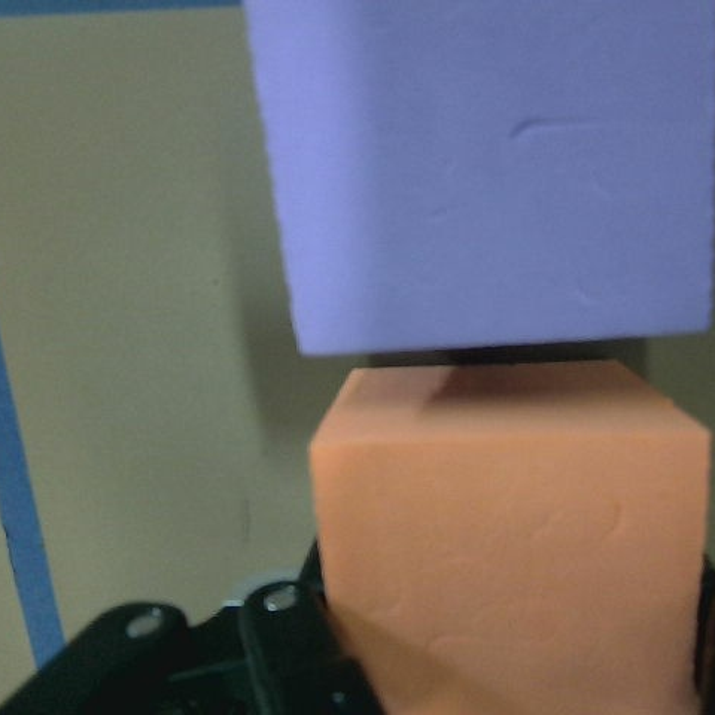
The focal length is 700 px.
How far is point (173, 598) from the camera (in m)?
0.19
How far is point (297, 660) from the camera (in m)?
0.09
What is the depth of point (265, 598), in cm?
10.7
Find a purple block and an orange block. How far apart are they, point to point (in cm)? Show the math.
Purple block: at (481, 164), depth ~ 9.5 cm
Orange block: at (508, 535), depth ~ 11.0 cm
Difference across the image ~ 5.5 cm
Depth difference = 11.0 - 9.5 = 1.5 cm
Total distance = sqrt(difference across the image**2 + depth difference**2) = sqrt(5.5**2 + 1.5**2) = 5.7 cm
